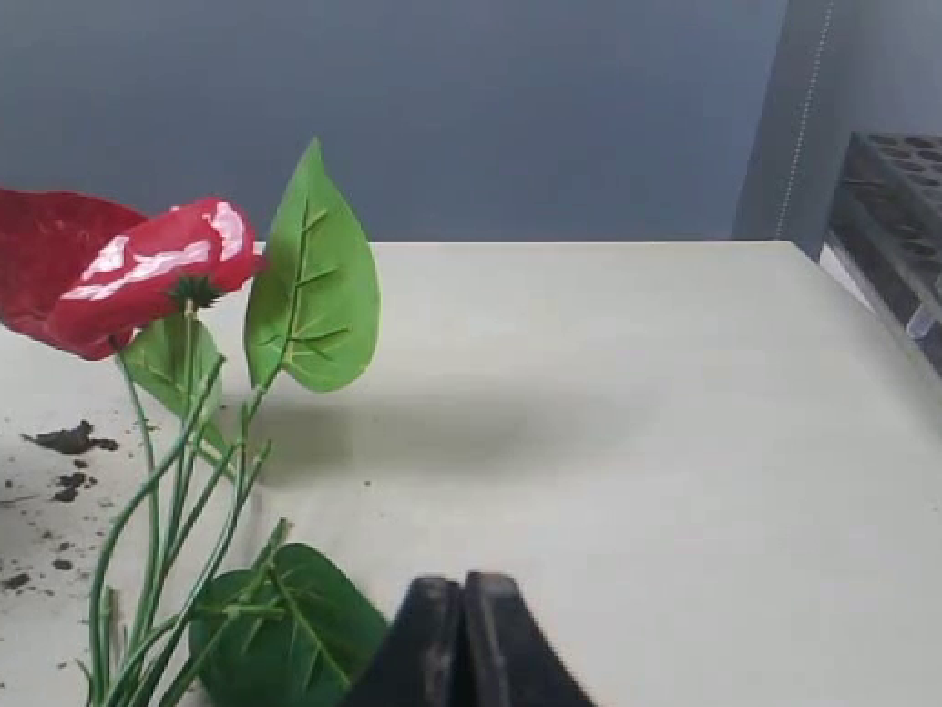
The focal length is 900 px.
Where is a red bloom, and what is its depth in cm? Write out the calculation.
Position in the image: (79, 268)
Edges: (103, 355), (113, 204)
Size in pixels = √((113 - 103)² + (355 - 204)²) = 151 px
Physical size ≈ 7.8 cm
Depth = focal length × physical size / size in pixels = 900 × 7.8 / 151 = 46.5 cm
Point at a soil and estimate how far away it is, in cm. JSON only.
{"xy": [71, 441], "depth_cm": 47.4}
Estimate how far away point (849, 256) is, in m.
0.679
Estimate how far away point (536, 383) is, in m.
0.543
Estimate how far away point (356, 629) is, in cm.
35.2
